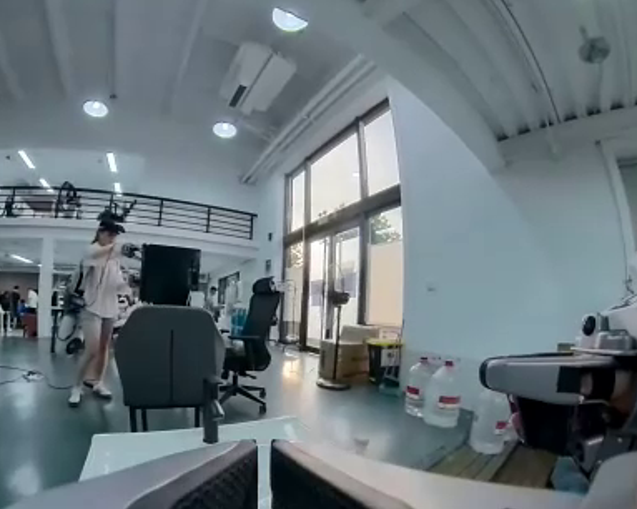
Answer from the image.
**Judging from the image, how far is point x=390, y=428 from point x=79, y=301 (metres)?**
2.71

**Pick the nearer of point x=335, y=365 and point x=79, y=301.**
point x=79, y=301

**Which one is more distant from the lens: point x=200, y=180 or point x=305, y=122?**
point x=200, y=180

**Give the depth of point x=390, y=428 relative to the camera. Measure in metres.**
1.66

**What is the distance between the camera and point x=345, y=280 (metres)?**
4.42

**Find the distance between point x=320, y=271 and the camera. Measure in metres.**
4.94

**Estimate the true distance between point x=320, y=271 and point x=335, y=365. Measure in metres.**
2.32

